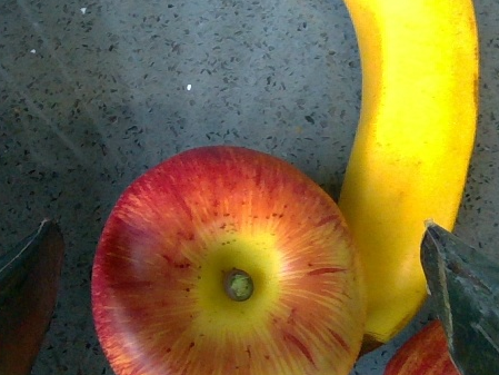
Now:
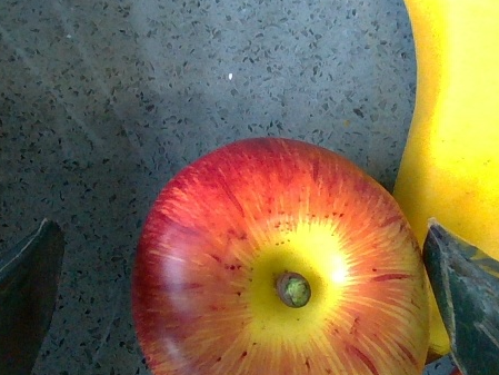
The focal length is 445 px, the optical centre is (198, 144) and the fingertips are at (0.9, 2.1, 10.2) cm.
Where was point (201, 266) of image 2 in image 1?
[153, 266]
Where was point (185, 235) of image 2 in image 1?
[138, 237]
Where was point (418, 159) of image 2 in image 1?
[360, 162]
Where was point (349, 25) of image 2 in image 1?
[300, 36]
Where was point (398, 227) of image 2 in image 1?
[333, 226]
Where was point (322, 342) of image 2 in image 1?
[262, 331]
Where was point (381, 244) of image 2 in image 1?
[317, 241]
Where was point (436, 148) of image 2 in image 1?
[374, 152]
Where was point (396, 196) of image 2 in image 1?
[339, 197]
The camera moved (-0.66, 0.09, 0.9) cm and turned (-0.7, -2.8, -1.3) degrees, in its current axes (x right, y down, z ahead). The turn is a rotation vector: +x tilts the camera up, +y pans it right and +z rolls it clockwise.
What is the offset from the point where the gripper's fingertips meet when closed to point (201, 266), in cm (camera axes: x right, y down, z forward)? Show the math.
Same point in image 1: (153, 266)
Lens distortion: small
With the camera's turn undone = (153, 266) rotated by (0.7, 2.8, 1.3) degrees = (172, 259)
Parallax in x = 172 − 201 = -29 px
Pixels from centre = 172 − 198 = -26 px
Depth = (focal length × move right − pixels from centre × move ahead) / parallax = (445 × (-0.66) − (-26) × 0.9) / (-29) = (-293.7 − (-23.4)) / (-29) = -270.3 / (-29) = 9.3 cm
Right of the camera = (x − centre x) × depth / focal length = (201 − 198) × 9.3 / 445 = 0.1 cm
Down from the camera = (y − centre y) × depth / focal length = (266 − 144) × 9.3 / 445 = 2.5 cm
Offset = (right, down, depth) − fingertips = (0.1, 2.5, 9.3) − (0.9, 2.1, 10.2) = (-0.8, 0.4, -0.9) cm
Between the fingers? yes
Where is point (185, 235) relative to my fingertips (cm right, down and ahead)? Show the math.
Same point in image 1: (138, 237)
Lens distortion: small
With the camera's turn undone = (138, 237) rotated by (0.7, 2.8, 1.3) degrees = (158, 230)
Parallax in x = 158 − 185 = -27 px
Pixels from centre = 158 − 198 = -40 px
Depth = (focal length × move right − pixels from centre × move ahead) / parallax = (445 × (-0.66) − (-40) × 0.9) / (-27) = (-293.7 − (-36)) / (-27) = -257.7 / (-27) = 9.5 cm
Right of the camera = (x − centre x) × depth / focal length = (185 − 198) × 9.5 / 445 = -0.3 cm
Down from the camera = (y − centre y) × depth / focal length = (235 − 144) × 9.5 / 445 = 1.9 cm
Offset = (right, down, depth) − fingertips = (-0.3, 1.9, 9.5) − (0.9, 2.1, 10.2) = (-1.2, -0.2, -0.7) cm
Between the fingers? yes
